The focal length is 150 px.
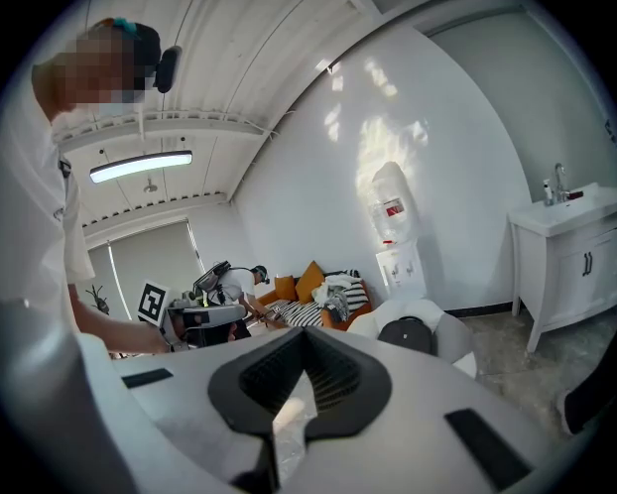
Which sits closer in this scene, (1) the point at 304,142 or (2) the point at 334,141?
(2) the point at 334,141

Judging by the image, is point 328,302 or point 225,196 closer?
point 328,302

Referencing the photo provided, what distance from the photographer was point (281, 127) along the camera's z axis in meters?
1.667

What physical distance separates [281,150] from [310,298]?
6.370 feet

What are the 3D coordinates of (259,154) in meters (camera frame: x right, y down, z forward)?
(-0.768, -1.462, 2.091)

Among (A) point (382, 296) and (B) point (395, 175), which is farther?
(A) point (382, 296)

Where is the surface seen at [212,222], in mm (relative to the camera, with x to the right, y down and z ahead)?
(-1966, -506, 2769)

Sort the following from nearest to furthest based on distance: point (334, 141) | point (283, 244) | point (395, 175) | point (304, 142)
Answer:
point (395, 175)
point (334, 141)
point (304, 142)
point (283, 244)

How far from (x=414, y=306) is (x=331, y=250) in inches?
41.09

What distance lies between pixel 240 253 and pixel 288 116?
8.443 ft

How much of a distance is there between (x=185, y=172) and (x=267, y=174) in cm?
131.0

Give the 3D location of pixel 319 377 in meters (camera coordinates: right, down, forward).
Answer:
(0.008, 0.092, 0.086)

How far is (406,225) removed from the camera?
0.944 m

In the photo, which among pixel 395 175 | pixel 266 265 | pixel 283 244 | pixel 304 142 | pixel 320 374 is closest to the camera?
pixel 320 374

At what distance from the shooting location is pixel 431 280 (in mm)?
1056

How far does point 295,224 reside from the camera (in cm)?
199.0

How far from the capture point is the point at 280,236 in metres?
2.279

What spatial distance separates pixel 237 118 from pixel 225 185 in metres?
1.534

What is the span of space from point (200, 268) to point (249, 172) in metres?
2.026

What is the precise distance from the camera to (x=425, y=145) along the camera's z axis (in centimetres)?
82.7

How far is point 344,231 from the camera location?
1529 mm

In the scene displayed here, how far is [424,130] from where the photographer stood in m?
0.787

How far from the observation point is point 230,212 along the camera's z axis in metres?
3.043
